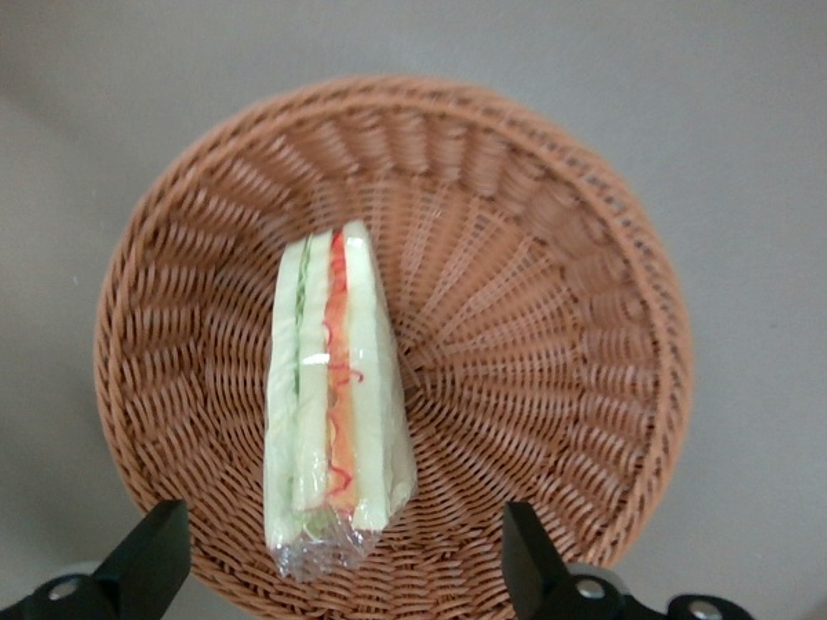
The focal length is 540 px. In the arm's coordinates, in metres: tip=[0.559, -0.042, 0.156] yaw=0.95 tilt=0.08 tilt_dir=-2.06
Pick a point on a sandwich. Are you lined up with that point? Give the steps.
Sandwich: at (330, 400)
Spot straight below the gripper: (365, 455)
Gap right in the image ≈ -0.016 m
Gap up in the image ≈ 0.018 m
Image right, in the arm's axes = (cos(yaw), sin(yaw)) = (cos(0.95), sin(0.95)) = (0.582, 0.813)
Image up, in the arm's axes = (-sin(yaw), cos(yaw)) = (-0.813, 0.582)
Move = gap right × image right + gap up × image up = -0.016 × (0.582, 0.813) + 0.018 × (-0.813, 0.582) = (-0.024, -0.003) m
New position = tip + move = (0.559, -0.042) + (-0.024, -0.003) = (0.535, -0.045) m
Distance to move = √((-0.024)² + (-0.003)²) = 0.024 m
Lined up (within 0.02 m)? 0.024 ≥ 0.02, so no
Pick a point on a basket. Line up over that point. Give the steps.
Basket: at (552, 345)
Spot straight below the gripper: (365, 455)
Gap right in the image ≈ 0.091 m
Gap up in the image ≈ 0.024 m
Image right, in the arm's axes = (cos(yaw), sin(yaw)) = (cos(0.95), sin(0.95)) = (0.582, 0.813)
Image up, in the arm's axes = (-sin(yaw), cos(yaw)) = (-0.813, 0.582)
Move = gap right × image right + gap up × image up = 0.091 × (0.582, 0.813) + 0.024 × (-0.813, 0.582) = (0.033, 0.088) m
New position = tip + move = (0.559, -0.042) + (0.033, 0.088) = (0.592, 0.046) m
Distance to move = √(0.033² + 0.088²) = 0.094 m
Already lined up (within 0.02 m)? 0.094 ≥ 0.02, so no
